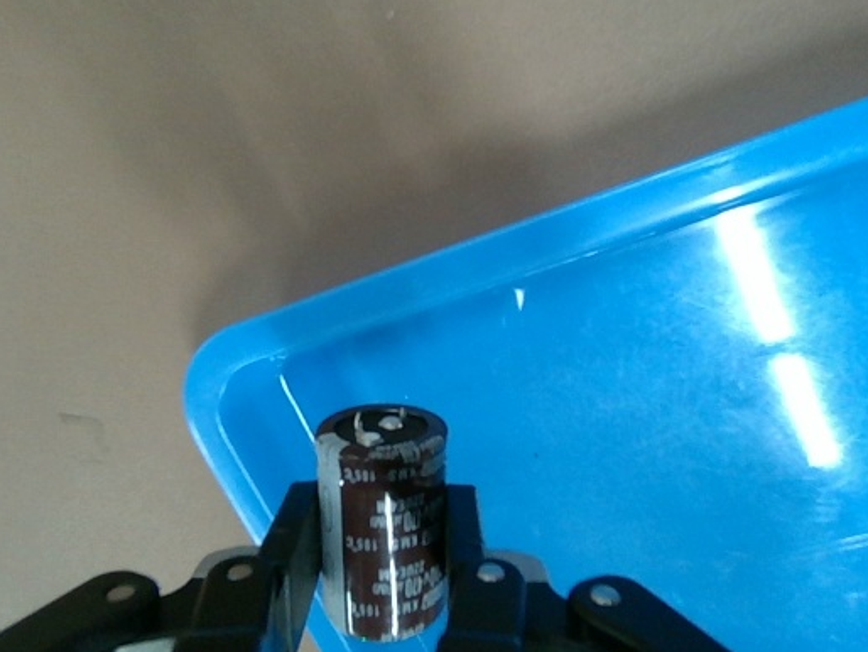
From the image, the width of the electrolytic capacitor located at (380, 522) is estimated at 2.7 centimetres.
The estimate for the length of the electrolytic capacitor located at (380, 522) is 5.1 centimetres.
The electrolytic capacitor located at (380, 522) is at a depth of 13.7 centimetres.
